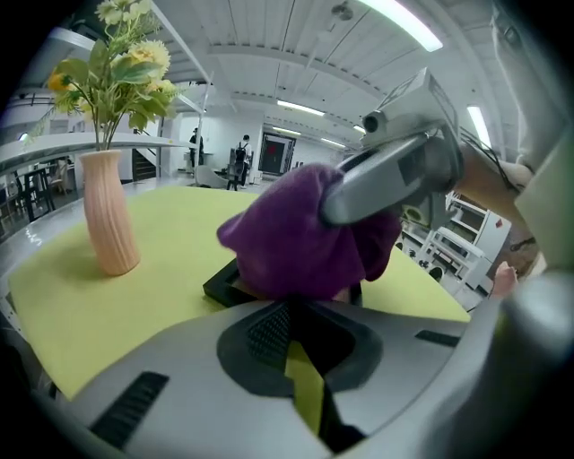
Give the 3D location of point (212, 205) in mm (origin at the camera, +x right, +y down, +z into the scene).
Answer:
(-209, -65, 334)

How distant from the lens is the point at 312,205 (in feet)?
0.32

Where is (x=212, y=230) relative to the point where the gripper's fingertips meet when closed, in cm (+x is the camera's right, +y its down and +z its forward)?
(-14.7, -5.1, 11.3)

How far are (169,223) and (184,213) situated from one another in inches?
2.23

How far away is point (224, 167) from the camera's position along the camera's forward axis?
15.173 feet

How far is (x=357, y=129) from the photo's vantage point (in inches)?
127.34

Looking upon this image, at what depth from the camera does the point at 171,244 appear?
6.43 inches

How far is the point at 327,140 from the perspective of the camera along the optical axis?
513.9cm

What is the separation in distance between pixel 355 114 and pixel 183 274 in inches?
188.59

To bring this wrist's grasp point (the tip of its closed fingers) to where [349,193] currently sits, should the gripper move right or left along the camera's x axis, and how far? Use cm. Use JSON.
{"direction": "right", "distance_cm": 3.5}

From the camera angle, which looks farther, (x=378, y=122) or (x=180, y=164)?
(x=180, y=164)

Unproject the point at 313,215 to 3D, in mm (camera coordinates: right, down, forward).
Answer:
(18, -10, 99)

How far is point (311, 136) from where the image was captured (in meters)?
5.07

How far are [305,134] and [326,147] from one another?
113.0 centimetres

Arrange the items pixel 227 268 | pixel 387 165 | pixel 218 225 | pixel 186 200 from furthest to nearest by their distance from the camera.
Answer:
pixel 186 200, pixel 218 225, pixel 227 268, pixel 387 165

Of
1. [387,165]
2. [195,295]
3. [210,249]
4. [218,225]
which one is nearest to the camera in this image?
[387,165]

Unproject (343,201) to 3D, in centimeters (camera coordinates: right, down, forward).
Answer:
(3.9, -2.1, 9.3)

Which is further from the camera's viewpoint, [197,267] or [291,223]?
[197,267]

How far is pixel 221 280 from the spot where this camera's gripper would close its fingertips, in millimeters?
80

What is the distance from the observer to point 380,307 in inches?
6.01

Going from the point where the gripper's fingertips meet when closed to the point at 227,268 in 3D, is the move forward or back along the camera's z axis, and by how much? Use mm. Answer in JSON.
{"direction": "forward", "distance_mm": 30}

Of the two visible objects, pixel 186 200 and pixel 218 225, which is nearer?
pixel 218 225

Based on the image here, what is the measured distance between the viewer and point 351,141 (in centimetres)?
517.1

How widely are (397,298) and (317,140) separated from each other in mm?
6506

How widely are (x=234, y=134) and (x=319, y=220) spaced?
5.71 m

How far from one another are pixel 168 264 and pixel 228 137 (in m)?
5.69

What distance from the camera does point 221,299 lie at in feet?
0.35
